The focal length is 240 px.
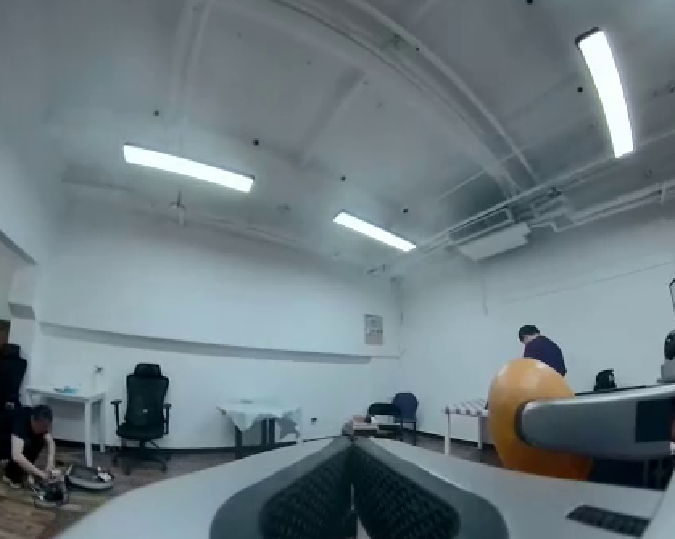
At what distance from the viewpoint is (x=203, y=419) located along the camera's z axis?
9.095ft

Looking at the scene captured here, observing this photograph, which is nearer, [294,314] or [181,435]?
[181,435]

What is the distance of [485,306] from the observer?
366.6cm

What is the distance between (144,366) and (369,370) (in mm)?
3764

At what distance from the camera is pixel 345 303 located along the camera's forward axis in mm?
4578

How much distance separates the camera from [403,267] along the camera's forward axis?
16.303ft

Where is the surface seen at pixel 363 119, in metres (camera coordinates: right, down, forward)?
(0.263, -1.642, 2.526)

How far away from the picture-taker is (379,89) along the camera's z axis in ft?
7.161

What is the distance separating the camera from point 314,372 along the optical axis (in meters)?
3.878

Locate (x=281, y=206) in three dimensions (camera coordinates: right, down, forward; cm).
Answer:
(-86.6, -98.2, 376.7)

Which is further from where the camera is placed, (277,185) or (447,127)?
(277,185)

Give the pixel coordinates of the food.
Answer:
(525, 385)

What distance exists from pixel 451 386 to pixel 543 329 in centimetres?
181.0

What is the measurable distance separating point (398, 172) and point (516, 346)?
306.0 cm

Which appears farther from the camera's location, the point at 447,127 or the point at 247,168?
the point at 247,168

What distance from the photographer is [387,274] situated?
16.996 feet

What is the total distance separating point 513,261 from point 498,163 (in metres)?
1.711

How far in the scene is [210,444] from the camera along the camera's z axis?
8.720ft
